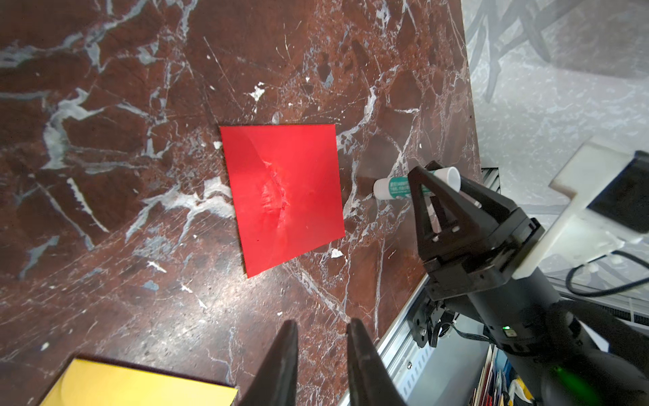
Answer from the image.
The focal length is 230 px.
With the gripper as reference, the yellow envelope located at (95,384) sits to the left.
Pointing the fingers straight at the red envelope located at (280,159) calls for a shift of 4 cm left and 3 cm up.
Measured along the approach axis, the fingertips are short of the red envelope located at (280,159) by 12 cm.
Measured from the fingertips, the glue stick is 20 cm away.
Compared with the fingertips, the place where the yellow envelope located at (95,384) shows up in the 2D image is lower.
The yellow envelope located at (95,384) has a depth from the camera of 13 cm.
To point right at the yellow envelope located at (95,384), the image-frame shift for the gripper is down.
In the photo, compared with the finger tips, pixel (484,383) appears lower.
